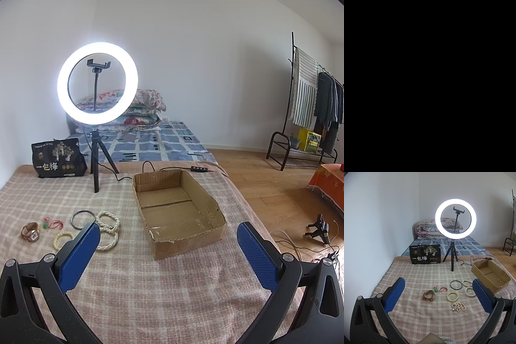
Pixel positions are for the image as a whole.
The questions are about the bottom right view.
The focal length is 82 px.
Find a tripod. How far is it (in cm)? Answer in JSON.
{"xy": [452, 255], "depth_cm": 55.3}
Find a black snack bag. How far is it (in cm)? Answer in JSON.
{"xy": [425, 254], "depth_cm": 60.2}
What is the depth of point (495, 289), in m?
0.310
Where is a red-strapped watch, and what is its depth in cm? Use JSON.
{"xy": [429, 295], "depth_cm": 37.1}
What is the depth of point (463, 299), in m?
0.339
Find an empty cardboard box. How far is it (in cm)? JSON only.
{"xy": [490, 274], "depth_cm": 47.4}
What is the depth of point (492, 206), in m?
1.345
